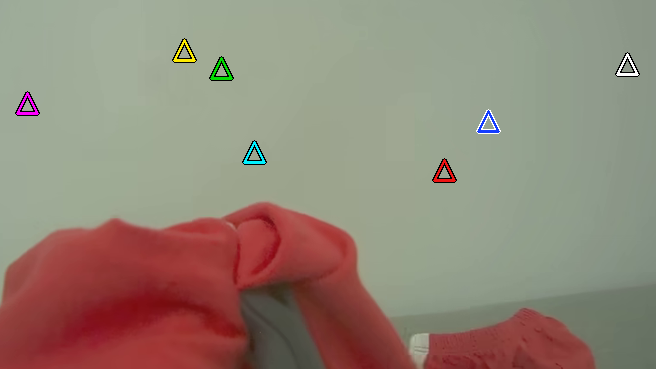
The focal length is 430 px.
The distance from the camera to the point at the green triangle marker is 52.3 centimetres.
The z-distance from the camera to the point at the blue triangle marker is 61.3 centimetres.
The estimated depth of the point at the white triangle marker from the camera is 61.9 centimetres.
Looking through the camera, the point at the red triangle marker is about 61.4 centimetres away.
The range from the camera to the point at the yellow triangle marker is 50.9 centimetres.
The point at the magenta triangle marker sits 47.6 centimetres from the camera.
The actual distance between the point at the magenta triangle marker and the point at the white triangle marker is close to 75.7 centimetres.
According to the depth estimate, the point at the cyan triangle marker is 55.2 centimetres from the camera.
